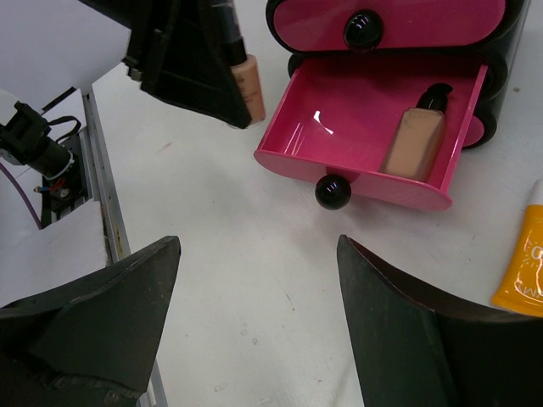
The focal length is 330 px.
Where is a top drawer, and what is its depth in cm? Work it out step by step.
Location: (382, 21)
Opposite edges: (270, 26), (498, 26)
Apparent size = 498 − 270 = 228 px
Physical size ≈ 18.2 cm
Distance = focal length × physical size / apparent size = 330 × 18.2 / 228 = 26.3 cm
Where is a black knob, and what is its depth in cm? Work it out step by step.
Location: (333, 192)
Opposite edges: (315, 192), (350, 192)
Apparent size = 350 − 315 = 35 px
Physical size ≈ 2.9 cm
Distance = focal length × physical size / apparent size = 330 × 2.9 / 35 = 27.3 cm
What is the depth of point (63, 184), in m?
0.595
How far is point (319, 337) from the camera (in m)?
0.299
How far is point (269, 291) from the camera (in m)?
0.342
